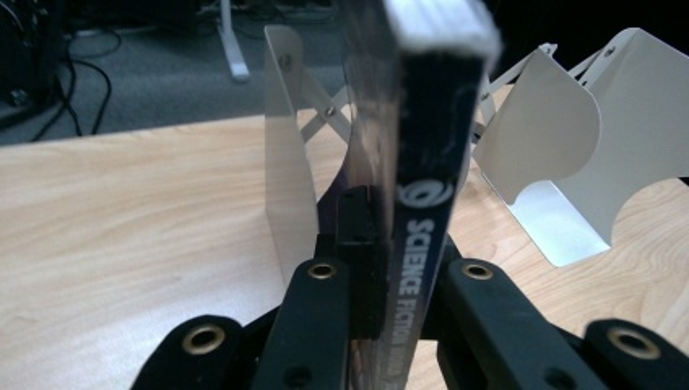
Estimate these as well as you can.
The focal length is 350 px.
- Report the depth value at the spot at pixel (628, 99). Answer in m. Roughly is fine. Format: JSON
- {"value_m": 0.33}
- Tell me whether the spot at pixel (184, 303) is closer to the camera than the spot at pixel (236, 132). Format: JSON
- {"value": true}
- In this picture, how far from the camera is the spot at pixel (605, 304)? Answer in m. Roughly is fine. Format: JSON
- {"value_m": 0.33}
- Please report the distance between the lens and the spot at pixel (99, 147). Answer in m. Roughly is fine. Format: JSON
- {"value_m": 0.34}
